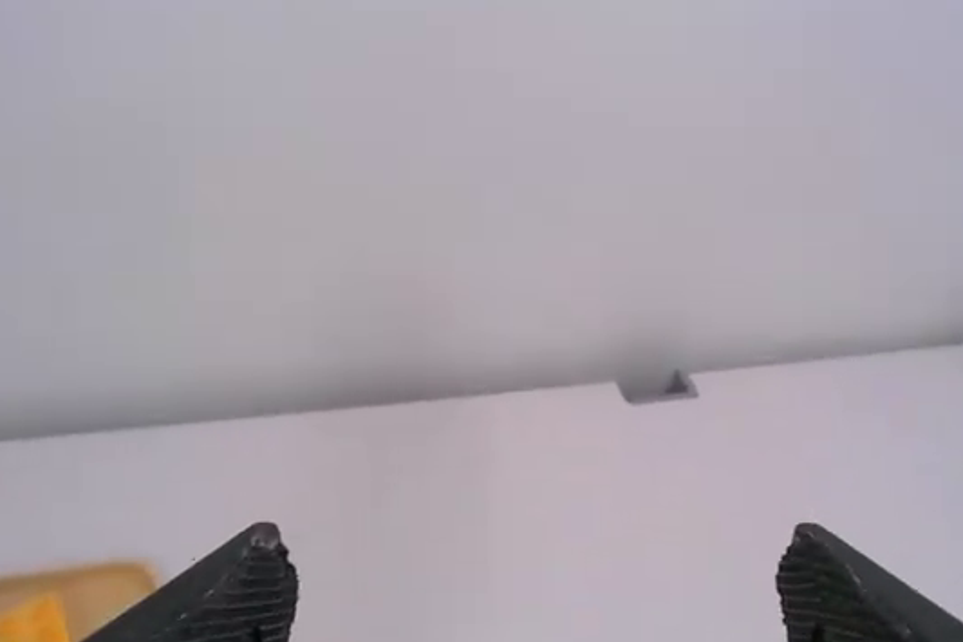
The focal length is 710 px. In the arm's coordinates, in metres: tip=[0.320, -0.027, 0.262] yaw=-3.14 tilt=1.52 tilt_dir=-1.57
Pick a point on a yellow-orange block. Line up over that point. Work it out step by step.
Yellow-orange block: pixel (29, 641)
Where the gripper would land: below the picture
Error right in the picture: about -0.242 m
Error up in the picture: about 0.161 m
Picture right, in the arm's axes = (cos(yaw), sin(yaw)) = (cos(-3.14), sin(-3.14)) = (-1.000, -0.002)
Picture up, in the arm's axes = (-sin(yaw), cos(yaw)) = (0.002, -1.000)
Move = error right * picture right + error up * picture up = -0.242 * (-1.000, -0.002) + 0.161 * (0.002, -1.000) = (0.242, -0.161) m
Target = tip + move = (0.320, -0.027) + (0.242, -0.161) = (0.562, -0.188) m
Distance to move = sqrt(0.242^2 + (-0.161)^2) = 0.291 m
Lined up to begin with (within 0.02 m)? 0.291 >= 0.02, so no
